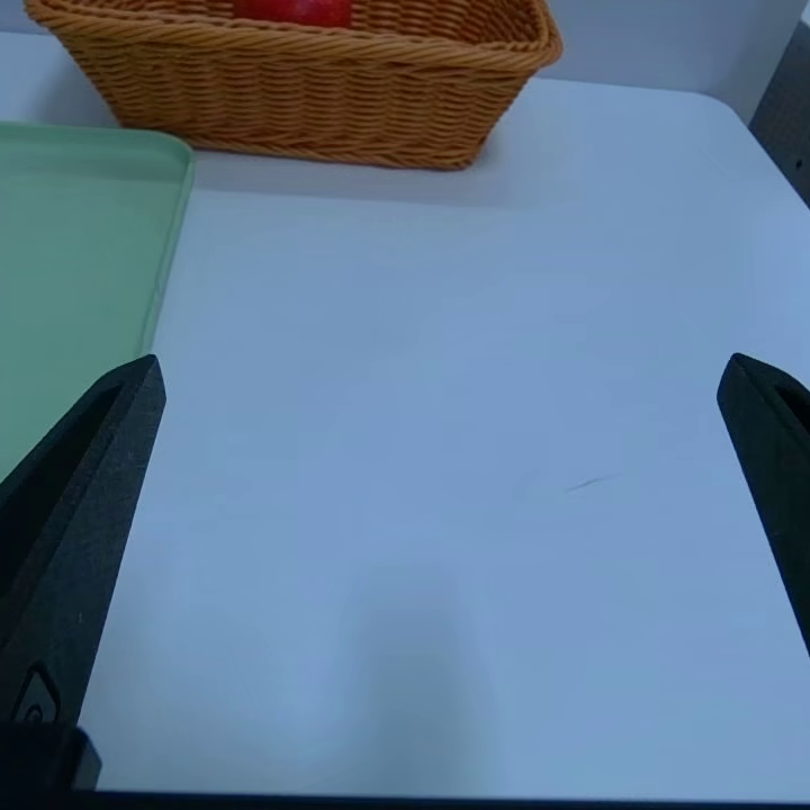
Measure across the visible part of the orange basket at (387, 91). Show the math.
Real size ≈ 24.4 cm
Edge pixels: (93, 84), (523, 84)
Apparent size = 523 - 93 = 430 px
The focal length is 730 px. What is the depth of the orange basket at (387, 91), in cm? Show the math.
Depth = focal length · real size / apparent size = 730 · 24.4 / 430 = 41.4 cm
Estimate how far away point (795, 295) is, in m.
0.412
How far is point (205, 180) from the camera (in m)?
0.434
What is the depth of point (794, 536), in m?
0.096
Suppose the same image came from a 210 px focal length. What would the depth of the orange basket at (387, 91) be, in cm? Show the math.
Depth = focal length · real size / apparent size = 210 · 24.4 / 430 = 11.9 cm
